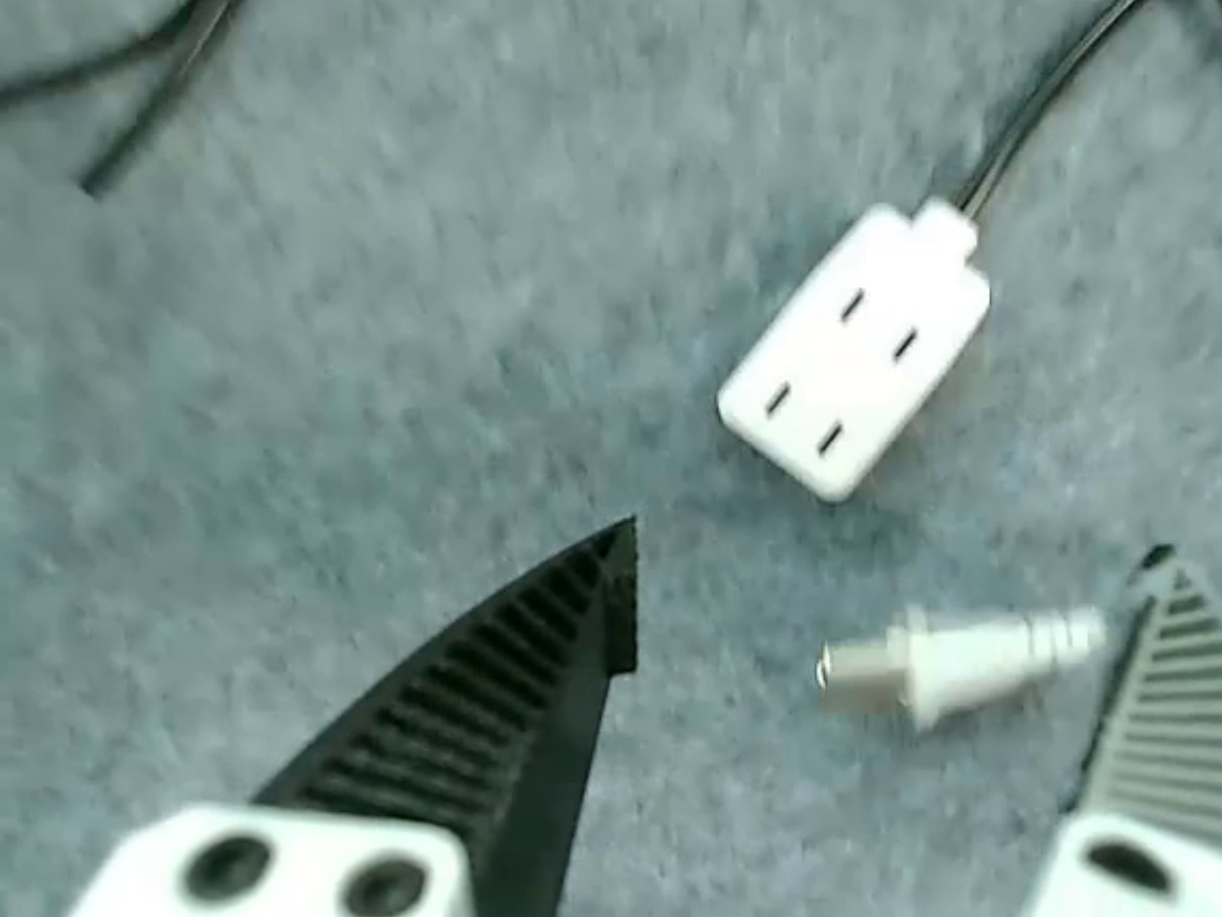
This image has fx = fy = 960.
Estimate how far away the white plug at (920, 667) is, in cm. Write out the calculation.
Real size ≈ 4.8 cm
Edges: (830, 705), (1055, 612)
Apparent size = √((1055 − 830)² + (705 − 612)²) = 243 px
Distance = focal length × real size / apparent size = 960 × 4.8 / 243 = 19.0 cm
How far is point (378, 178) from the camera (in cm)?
19.8
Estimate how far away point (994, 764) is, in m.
0.195
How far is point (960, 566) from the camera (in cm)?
19.3
